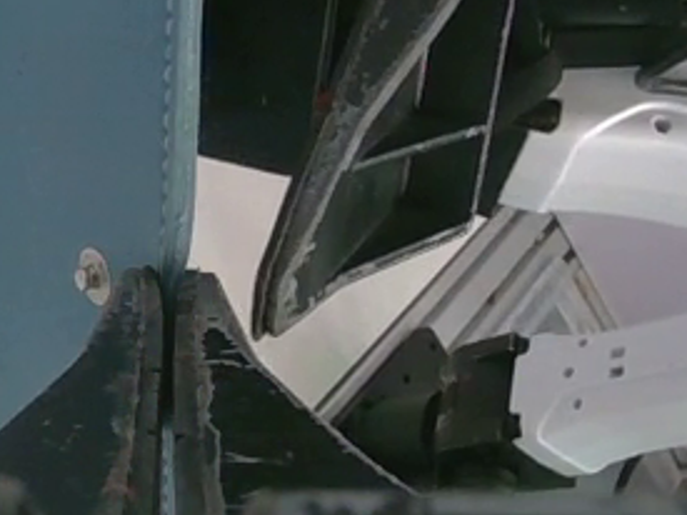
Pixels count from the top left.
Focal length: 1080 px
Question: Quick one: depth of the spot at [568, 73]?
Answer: 14.5 inches

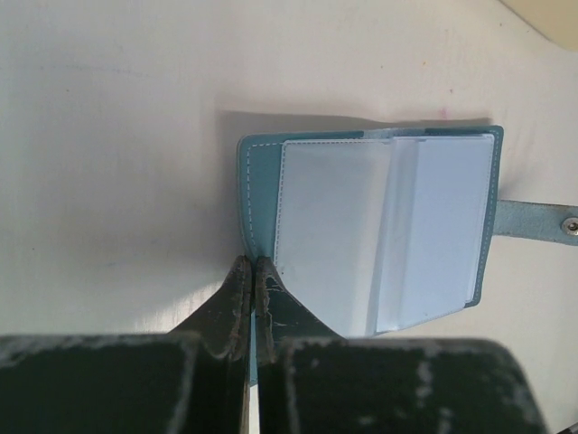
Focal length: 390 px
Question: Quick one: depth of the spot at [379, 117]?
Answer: 7.0 inches

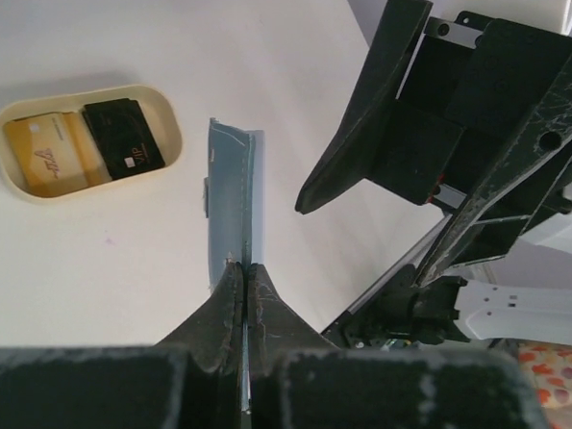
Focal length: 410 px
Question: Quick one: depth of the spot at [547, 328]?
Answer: 18.8 inches

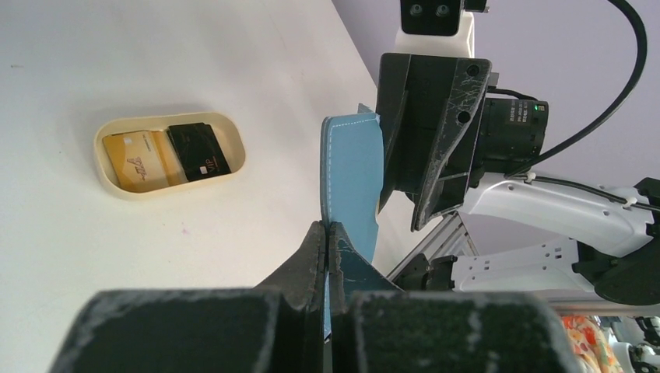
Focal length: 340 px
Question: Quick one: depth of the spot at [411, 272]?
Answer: 27.6 inches

